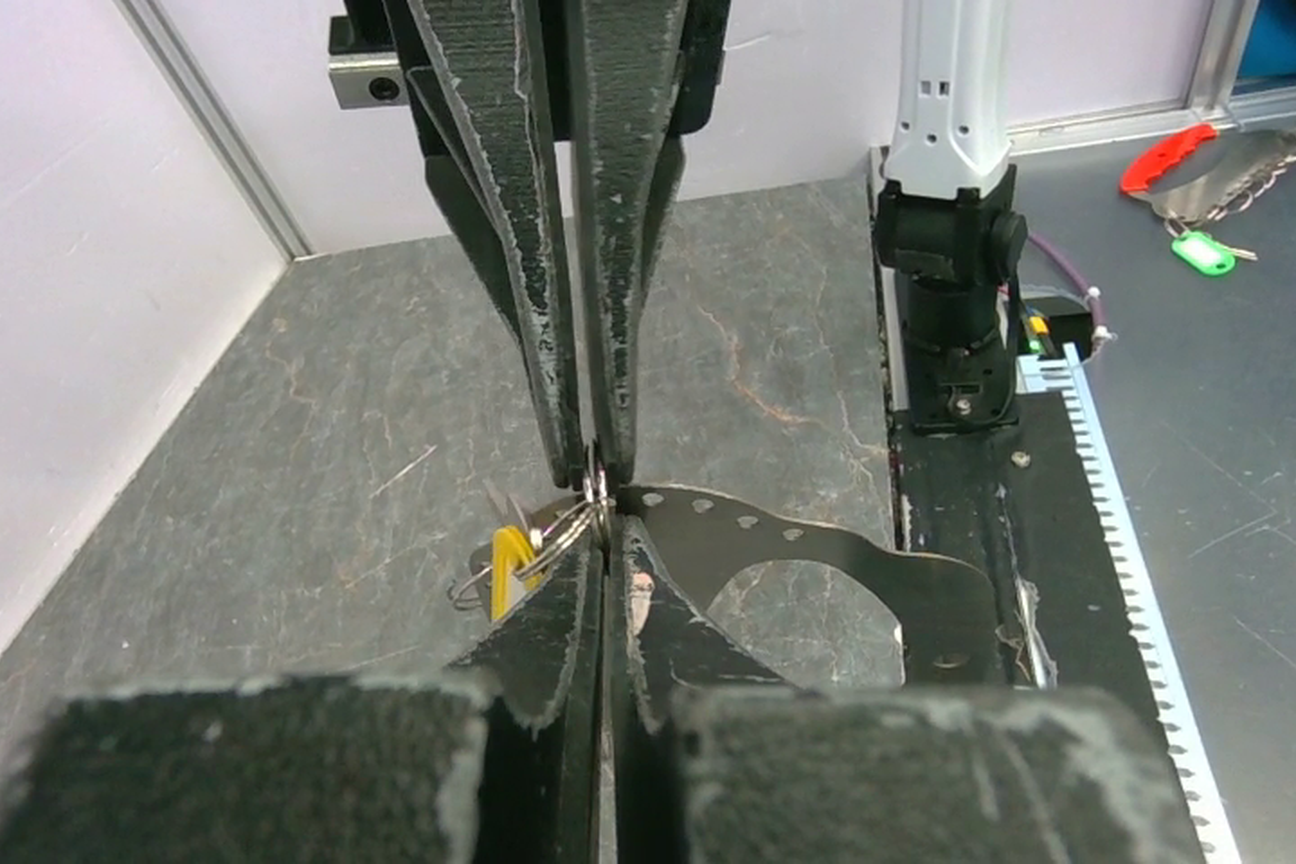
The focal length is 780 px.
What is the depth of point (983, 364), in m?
0.555
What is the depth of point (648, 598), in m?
0.103
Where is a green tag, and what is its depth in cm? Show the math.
Pixel: (1196, 247)
Endpoints: (1179, 236), (1229, 271)
Apparent size = sqrt((1229 - 1179)^2 + (271 - 236)^2) = 61 px
True size: about 4.4 cm
Depth = focal length * true size / apparent size = 780 * 4.4 / 61 = 56.3 cm
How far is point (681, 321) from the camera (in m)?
0.701
